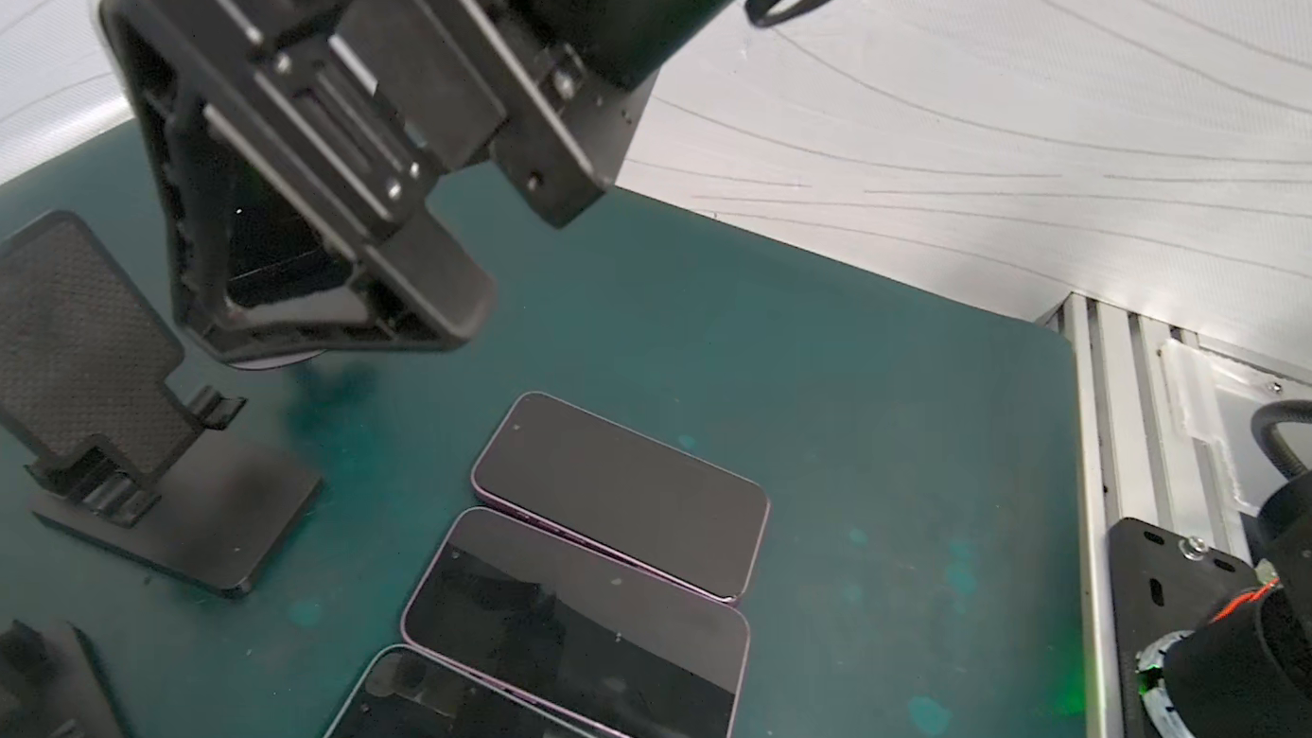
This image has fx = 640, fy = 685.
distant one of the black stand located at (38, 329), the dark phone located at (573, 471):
The dark phone.
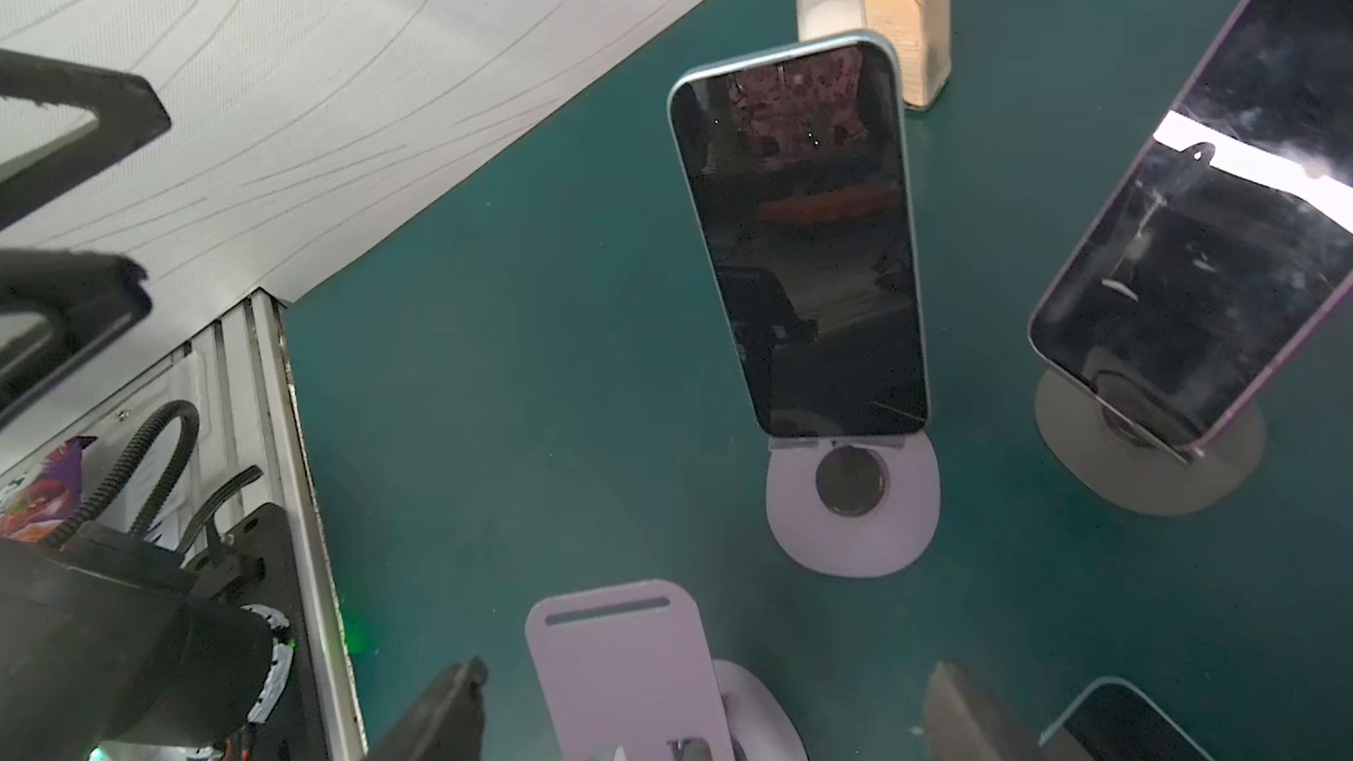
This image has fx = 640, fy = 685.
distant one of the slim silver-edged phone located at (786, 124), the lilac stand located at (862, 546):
The lilac stand.
